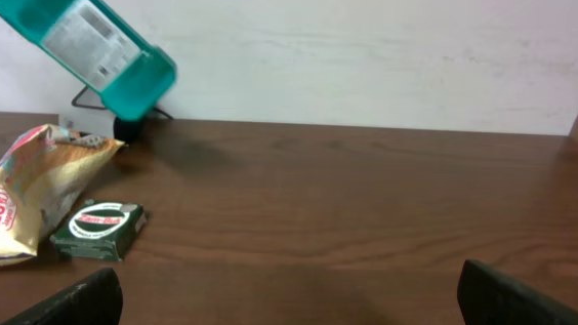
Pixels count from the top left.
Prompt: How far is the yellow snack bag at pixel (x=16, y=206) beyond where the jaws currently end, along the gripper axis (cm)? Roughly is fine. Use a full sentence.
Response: Along the tool axis, the yellow snack bag sits beyond the tool tip by 17 centimeters.

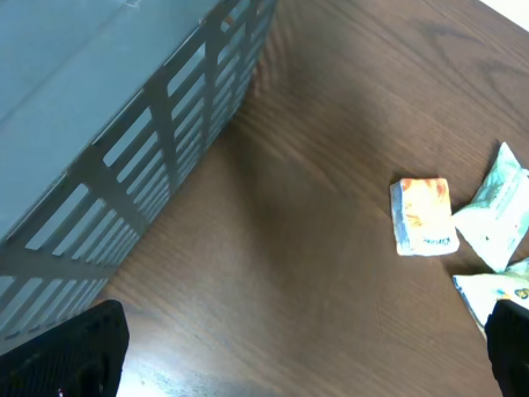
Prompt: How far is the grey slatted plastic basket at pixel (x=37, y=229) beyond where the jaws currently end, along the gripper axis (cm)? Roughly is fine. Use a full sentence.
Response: Along the tool axis, the grey slatted plastic basket sits beyond the tool tip by 2 centimeters.

